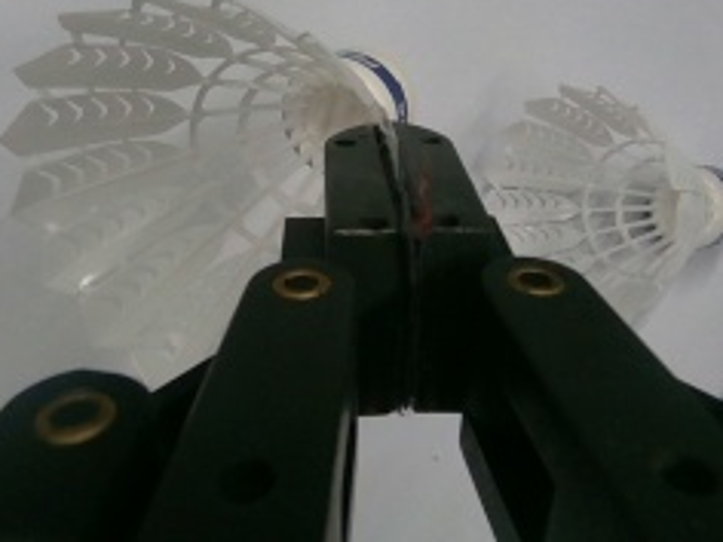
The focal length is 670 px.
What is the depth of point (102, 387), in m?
0.064
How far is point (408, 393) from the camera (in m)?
0.091
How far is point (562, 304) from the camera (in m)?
0.075
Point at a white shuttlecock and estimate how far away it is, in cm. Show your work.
Pixel: (605, 203)
Endpoints: (501, 130), (689, 257)
Size in the image = sqrt((689 - 501)^2 + (257 - 130)^2) = 227 px
Physical size: about 6.5 cm
Distance = focal length * physical size / size in the image = 670 * 6.5 / 227 = 19.2 cm
